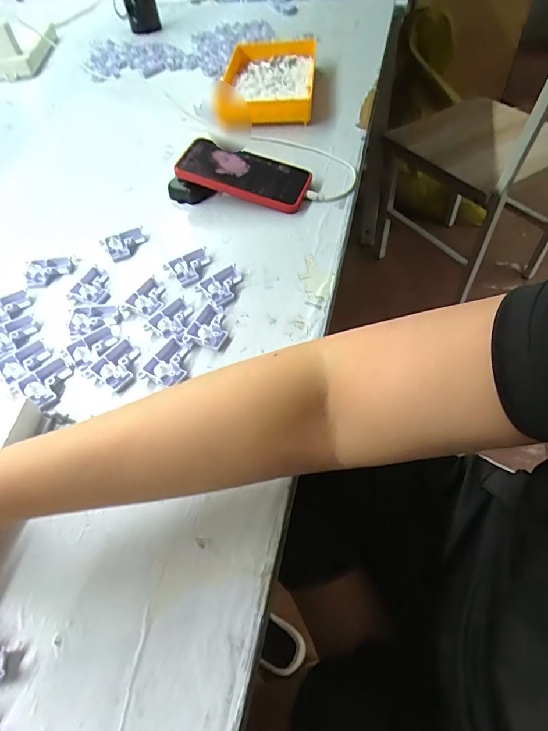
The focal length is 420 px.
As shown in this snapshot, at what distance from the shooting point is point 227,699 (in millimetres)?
242

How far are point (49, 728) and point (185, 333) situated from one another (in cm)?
28.8

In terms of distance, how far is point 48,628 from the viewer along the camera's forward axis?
0.271 m

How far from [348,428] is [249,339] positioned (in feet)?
0.598

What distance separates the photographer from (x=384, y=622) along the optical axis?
43.9 centimetres

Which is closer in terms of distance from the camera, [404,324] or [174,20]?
[404,324]

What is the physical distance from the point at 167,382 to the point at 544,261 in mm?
1416

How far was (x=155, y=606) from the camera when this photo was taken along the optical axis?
0.897ft

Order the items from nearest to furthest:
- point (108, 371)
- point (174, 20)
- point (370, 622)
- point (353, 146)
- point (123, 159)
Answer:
point (108, 371) → point (370, 622) → point (353, 146) → point (123, 159) → point (174, 20)

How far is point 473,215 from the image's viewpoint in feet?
4.605

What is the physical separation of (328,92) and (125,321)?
0.601m

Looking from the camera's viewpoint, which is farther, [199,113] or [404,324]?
[199,113]

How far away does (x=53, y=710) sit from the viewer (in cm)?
24.5

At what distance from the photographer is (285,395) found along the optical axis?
24.2cm

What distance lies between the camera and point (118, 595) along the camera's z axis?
28.0 centimetres

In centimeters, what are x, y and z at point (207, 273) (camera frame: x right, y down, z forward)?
(-7.1, -9.9, 45.8)

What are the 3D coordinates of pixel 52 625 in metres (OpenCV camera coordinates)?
(-0.142, 0.167, 0.272)

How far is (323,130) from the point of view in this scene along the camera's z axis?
620 mm

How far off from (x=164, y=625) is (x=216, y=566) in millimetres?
46

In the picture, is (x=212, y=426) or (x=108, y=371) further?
(x=108, y=371)

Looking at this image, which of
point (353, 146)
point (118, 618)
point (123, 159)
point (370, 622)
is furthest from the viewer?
point (123, 159)

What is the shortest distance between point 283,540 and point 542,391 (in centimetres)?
19.4

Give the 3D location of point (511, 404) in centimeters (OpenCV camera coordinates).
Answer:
(10.8, 1.8, 19.4)
